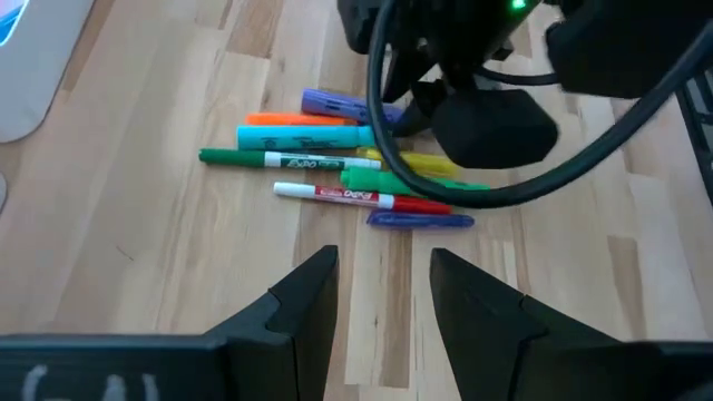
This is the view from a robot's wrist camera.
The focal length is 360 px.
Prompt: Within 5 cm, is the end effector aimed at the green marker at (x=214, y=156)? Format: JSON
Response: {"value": false}

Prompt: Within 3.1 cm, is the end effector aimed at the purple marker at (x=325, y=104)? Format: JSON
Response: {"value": false}

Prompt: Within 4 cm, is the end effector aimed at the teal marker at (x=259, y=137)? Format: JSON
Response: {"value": false}

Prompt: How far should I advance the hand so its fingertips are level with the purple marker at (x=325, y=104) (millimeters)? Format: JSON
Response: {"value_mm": 204}

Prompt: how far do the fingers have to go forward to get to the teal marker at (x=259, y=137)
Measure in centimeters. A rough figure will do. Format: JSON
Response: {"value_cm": 17}

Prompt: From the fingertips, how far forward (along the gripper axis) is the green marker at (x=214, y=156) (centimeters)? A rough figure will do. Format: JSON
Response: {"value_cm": 16}

